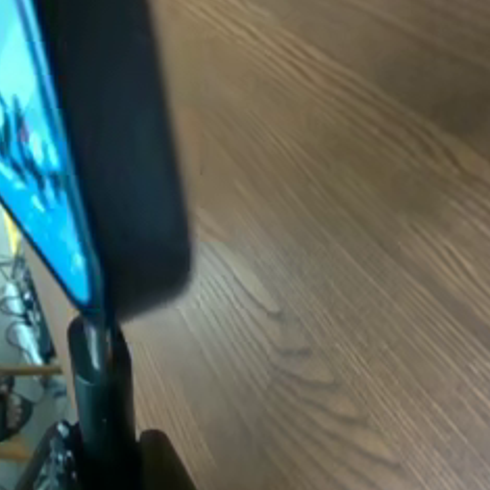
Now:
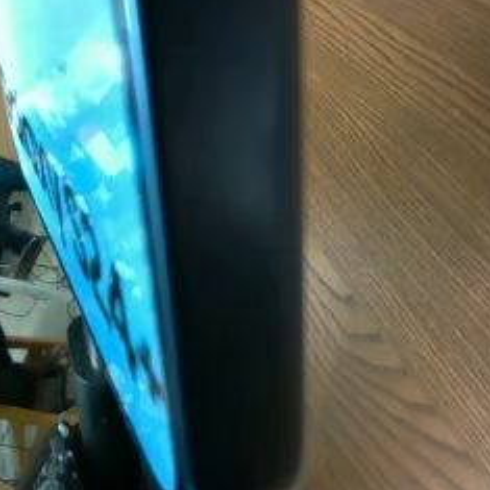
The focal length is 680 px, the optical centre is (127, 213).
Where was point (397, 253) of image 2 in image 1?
[324, 269]
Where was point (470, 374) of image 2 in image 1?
[398, 386]
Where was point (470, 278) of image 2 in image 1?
[394, 291]
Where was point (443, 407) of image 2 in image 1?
[374, 420]
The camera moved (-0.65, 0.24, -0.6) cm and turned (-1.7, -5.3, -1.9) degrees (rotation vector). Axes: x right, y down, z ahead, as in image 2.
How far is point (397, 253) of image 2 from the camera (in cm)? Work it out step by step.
Match in image 1: (324, 269)
Lens distortion: small
With the camera's turn undone = (324, 269) rotated by (1.7, 5.3, 1.9) degrees = (392, 258)
Parallax in x = 392 − 397 = -5 px, too small to triangulate
Estimated depth ≈ 44.7 cm
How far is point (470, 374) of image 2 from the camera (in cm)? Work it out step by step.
Match in image 1: (398, 386)
Lens distortion: small
With the camera's turn undone = (398, 386) rotated by (1.7, 5.3, 1.9) degrees = (466, 382)
Parallax in y = 382 − 374 = 8 px, too small to triangulate
Estimated depth ≈ 37.7 cm
